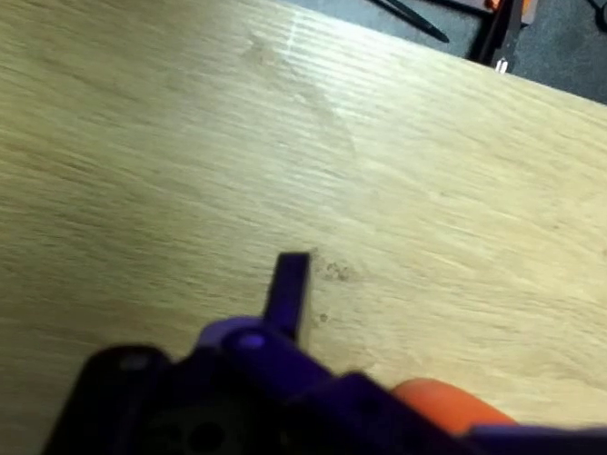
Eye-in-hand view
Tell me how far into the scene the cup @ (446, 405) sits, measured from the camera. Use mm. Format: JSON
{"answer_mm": 342}
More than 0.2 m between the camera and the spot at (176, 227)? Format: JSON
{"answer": true}
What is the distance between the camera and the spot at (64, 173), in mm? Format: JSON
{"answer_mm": 325}
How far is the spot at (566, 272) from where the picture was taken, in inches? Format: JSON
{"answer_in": 15.3}
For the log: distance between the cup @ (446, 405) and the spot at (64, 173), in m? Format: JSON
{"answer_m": 0.222}
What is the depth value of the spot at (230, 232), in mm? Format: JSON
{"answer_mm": 344}
